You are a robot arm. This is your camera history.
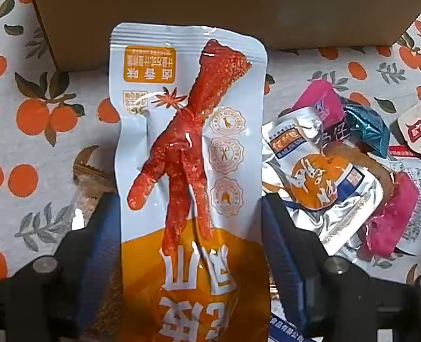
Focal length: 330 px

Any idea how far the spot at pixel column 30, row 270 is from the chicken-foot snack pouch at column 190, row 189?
~2.6 in

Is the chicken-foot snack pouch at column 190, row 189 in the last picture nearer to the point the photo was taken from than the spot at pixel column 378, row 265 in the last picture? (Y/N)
Y

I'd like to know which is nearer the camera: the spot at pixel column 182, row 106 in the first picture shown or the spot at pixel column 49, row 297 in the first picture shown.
the spot at pixel column 49, row 297 in the first picture shown

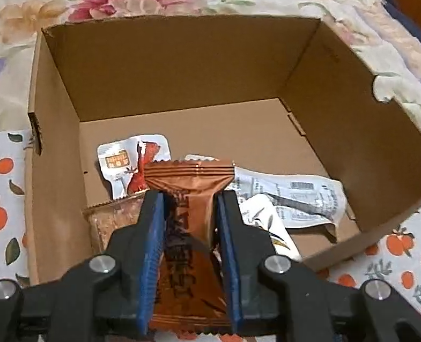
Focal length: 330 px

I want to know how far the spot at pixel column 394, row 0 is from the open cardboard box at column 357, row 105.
~34.6 in

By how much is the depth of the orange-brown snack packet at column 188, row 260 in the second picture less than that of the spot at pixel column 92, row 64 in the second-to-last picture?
3.5 in

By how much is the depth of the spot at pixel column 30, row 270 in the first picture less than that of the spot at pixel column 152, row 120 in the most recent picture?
11.4 in

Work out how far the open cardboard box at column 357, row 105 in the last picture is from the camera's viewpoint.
~12.3 in

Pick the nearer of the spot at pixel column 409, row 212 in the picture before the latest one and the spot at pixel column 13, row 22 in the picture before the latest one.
the spot at pixel column 409, row 212 in the picture before the latest one

